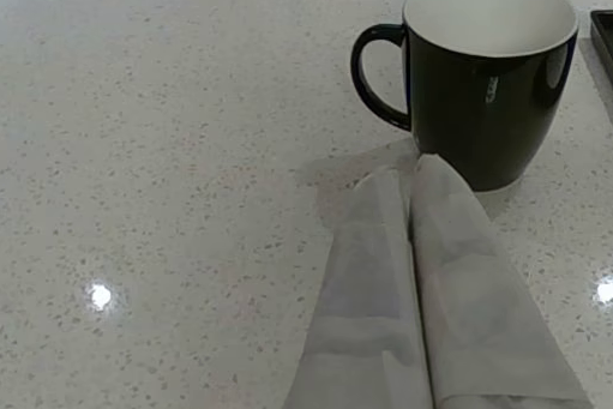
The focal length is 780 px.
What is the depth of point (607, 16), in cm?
56.6
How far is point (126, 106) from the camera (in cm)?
52.6
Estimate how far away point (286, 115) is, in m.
0.512
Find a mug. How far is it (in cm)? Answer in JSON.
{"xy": [485, 77], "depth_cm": 38.3}
